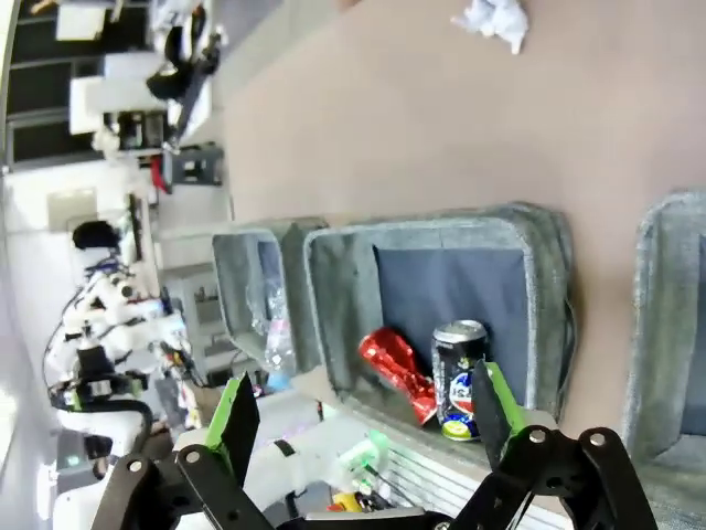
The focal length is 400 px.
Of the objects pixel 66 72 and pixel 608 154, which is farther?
pixel 66 72

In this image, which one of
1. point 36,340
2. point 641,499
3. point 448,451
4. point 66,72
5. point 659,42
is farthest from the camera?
point 36,340

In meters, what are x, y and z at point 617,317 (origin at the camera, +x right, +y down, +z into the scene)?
(0.215, 0.035, 0.275)

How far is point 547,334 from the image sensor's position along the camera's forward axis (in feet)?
0.935

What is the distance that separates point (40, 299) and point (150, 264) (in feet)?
13.210

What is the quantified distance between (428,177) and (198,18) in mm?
1561

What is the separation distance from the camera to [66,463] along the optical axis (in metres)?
3.899

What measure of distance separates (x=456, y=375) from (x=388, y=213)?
8.09 inches

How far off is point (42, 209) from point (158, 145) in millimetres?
1967

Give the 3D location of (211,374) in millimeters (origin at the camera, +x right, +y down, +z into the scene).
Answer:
(-773, 559, 2099)

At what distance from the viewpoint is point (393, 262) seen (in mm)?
470

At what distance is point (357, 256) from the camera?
0.504m

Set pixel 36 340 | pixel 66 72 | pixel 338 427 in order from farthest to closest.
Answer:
pixel 36 340
pixel 66 72
pixel 338 427

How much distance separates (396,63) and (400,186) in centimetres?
14.3

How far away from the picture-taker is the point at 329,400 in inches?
26.71

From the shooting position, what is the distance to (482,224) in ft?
0.934

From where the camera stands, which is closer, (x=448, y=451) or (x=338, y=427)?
(x=448, y=451)

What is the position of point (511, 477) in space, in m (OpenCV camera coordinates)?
(0.037, 0.048, 0.081)

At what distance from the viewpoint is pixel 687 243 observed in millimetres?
210

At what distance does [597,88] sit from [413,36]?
21.6cm

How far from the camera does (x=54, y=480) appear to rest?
11.598ft

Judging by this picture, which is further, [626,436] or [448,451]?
[448,451]

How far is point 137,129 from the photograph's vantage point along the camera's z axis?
4358 millimetres
